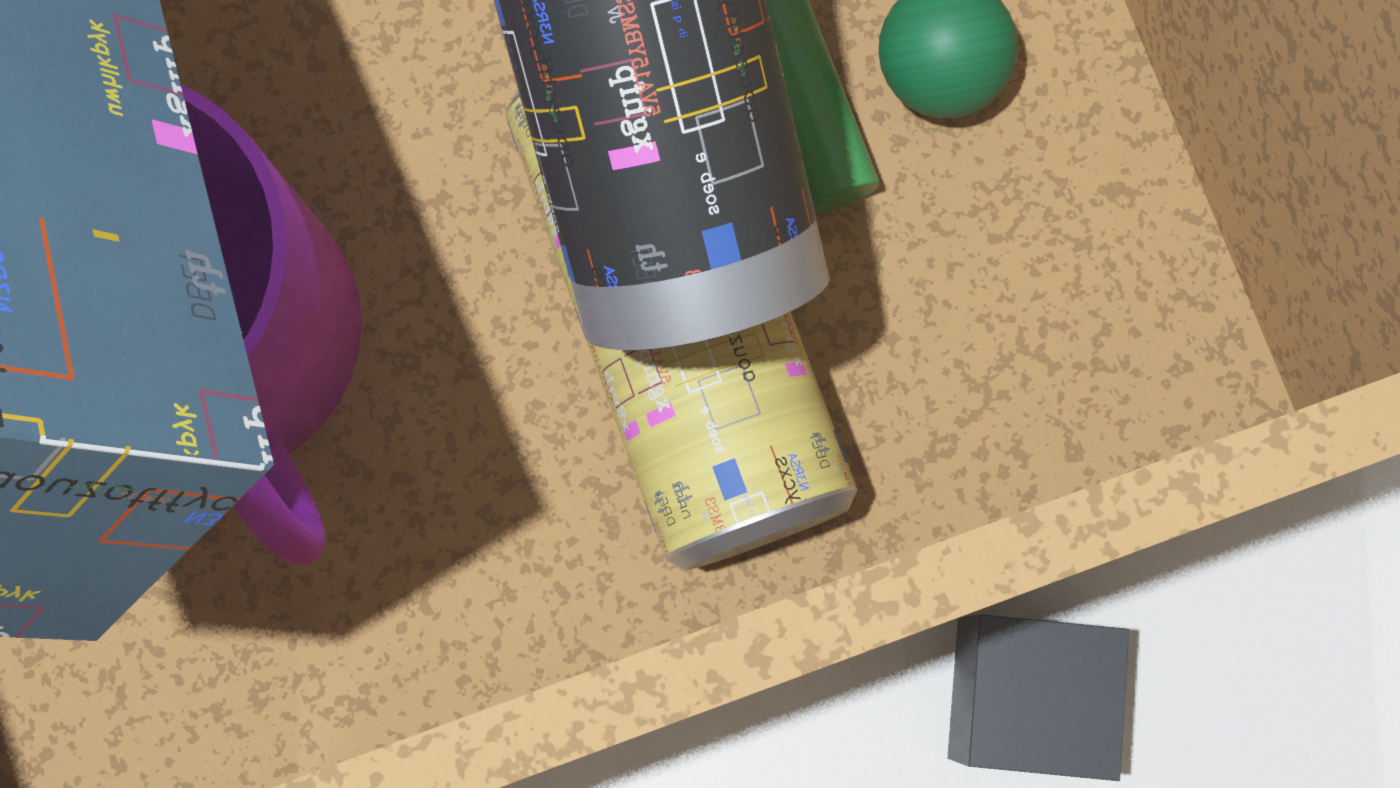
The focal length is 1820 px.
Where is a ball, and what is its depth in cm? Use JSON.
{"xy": [947, 54], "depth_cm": 48.2}
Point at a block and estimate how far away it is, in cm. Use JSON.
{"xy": [1039, 696], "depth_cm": 45.9}
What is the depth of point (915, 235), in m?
0.512
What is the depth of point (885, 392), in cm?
50.5
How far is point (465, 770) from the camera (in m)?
0.326
